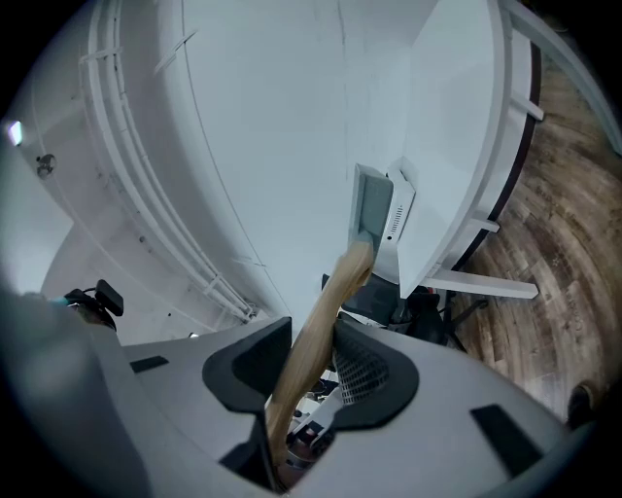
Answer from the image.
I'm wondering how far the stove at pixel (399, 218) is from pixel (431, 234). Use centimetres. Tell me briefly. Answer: About 24 centimetres, straight-line.
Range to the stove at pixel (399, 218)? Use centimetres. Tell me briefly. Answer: Roughly 55 centimetres from the viewpoint.
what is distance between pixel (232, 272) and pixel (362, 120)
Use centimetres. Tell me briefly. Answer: Looks like 322 centimetres.
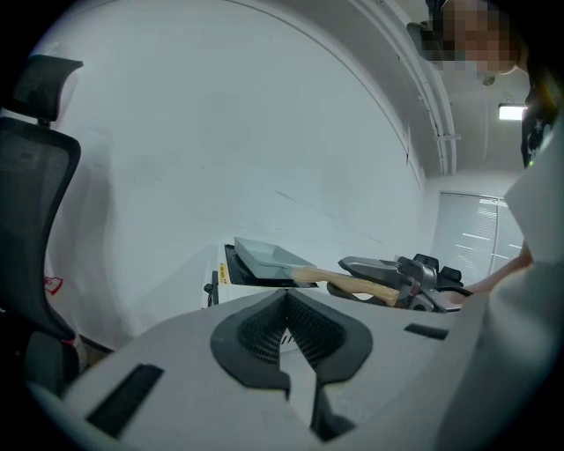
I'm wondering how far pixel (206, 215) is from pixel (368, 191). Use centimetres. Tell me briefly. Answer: About 90 centimetres, straight-line.
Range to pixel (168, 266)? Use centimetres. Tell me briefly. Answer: Roughly 36 centimetres from the viewpoint.
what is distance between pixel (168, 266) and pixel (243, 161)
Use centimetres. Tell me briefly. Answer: Looks like 45 centimetres.
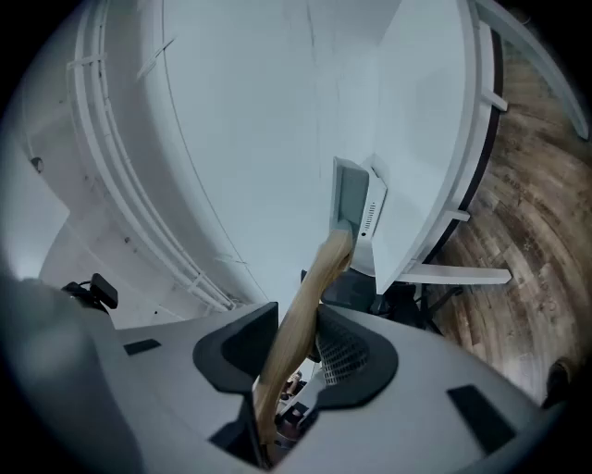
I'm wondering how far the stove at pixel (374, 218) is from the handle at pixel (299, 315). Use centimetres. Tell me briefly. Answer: About 57 centimetres, straight-line.
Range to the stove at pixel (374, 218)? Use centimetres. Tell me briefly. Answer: Roughly 55 centimetres from the viewpoint.
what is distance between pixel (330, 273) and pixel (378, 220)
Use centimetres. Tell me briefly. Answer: Looks like 56 centimetres.
